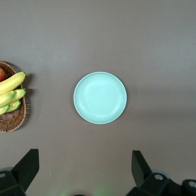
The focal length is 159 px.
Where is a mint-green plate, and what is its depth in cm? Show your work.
Location: (100, 97)
Edge pixels: (73, 98), (126, 98)
Apparent size = 126 - 73 = 53 px
Real size ~ 20.0 cm
Distance = focal length * real size / apparent size = 159 * 20.0 / 53 = 60.0 cm
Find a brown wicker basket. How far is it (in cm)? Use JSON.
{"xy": [3, 120], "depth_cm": 63.5}
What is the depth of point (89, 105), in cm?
62.1
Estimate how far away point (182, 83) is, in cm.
60.3
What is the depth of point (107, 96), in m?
0.613
